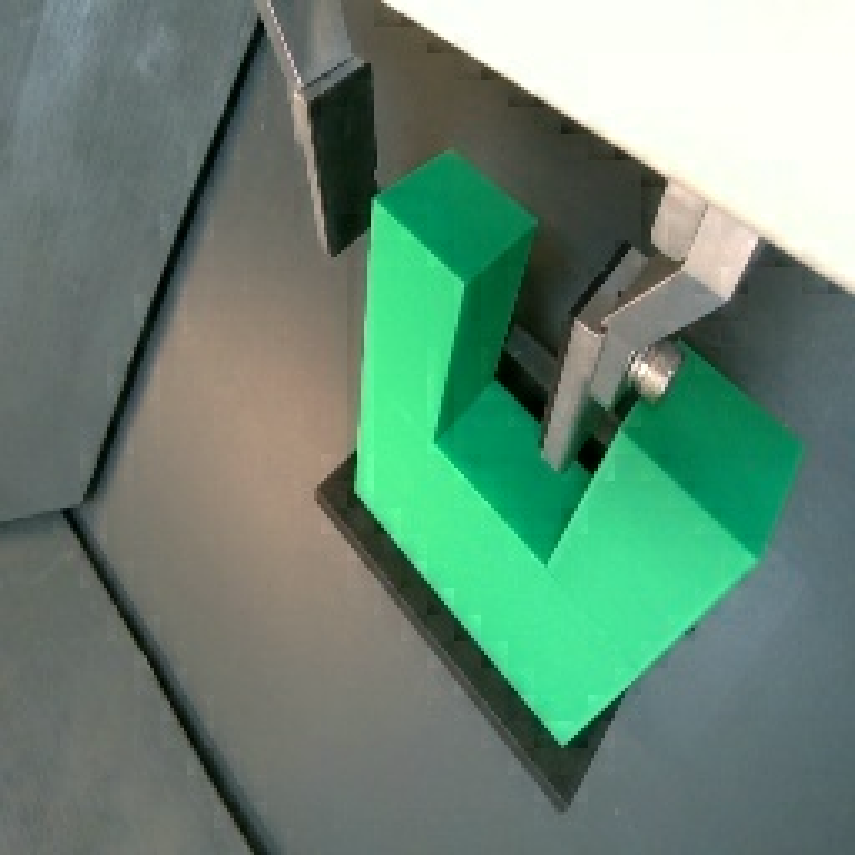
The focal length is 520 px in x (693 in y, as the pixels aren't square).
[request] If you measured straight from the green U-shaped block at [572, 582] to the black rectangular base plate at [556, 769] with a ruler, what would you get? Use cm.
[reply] approx. 6.4cm
